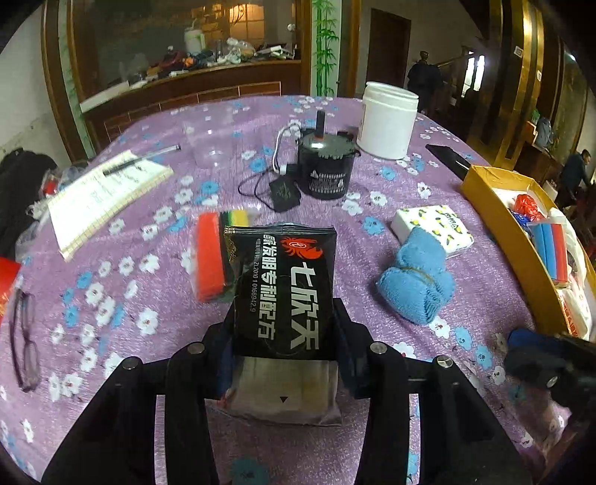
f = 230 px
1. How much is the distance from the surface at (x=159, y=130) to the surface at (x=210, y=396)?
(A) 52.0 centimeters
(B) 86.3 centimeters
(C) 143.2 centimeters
A
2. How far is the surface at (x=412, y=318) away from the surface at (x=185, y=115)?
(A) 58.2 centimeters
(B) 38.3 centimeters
A
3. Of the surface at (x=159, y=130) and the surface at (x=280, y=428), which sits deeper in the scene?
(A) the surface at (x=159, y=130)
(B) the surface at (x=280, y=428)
A
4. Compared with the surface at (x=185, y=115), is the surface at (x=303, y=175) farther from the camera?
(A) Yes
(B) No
B
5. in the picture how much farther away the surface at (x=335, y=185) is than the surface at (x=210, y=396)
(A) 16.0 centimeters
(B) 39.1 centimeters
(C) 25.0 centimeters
A
